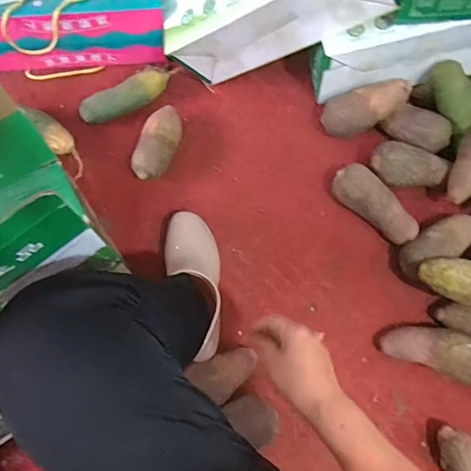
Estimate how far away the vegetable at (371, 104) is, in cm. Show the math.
Opposite edges: (320, 124), (412, 88)
Actual size ≈ 17.9 cm
Size in pixels = √((412 - 320)² + (124 - 88)²) = 99 px
Focal length ≈ 410 px
Depth = focal length · actual size / size in pixels = 410 · 17.9 / 99 = 74.1 cm
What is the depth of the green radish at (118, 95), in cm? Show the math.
Opposite edges: (81, 118), (170, 75)
Actual size ≈ 18.1 cm
Size in pixels = √((170 - 81)² + (118 - 75)²) = 99 px
Depth = focal length · actual size / size in pixels = 410 · 18.1 / 99 = 75.0 cm
